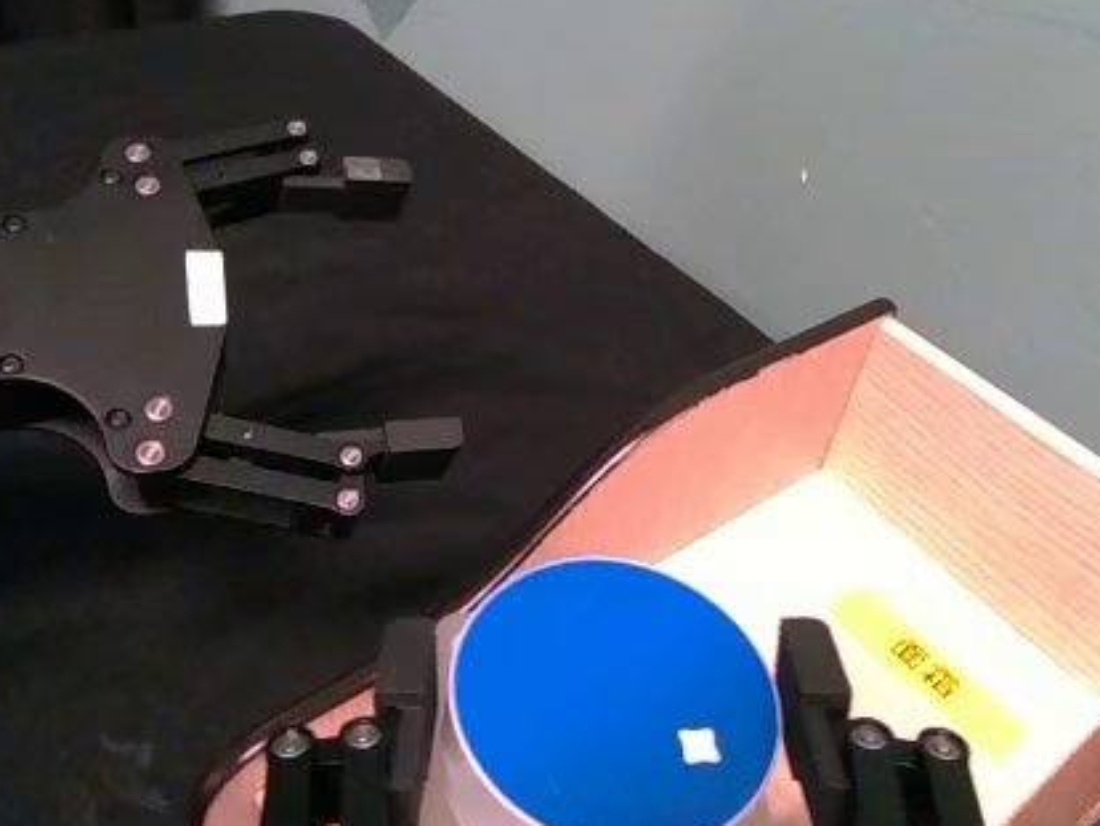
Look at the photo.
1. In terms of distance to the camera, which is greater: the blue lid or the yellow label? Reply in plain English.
The yellow label is deeper.
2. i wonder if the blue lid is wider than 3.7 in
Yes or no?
No.
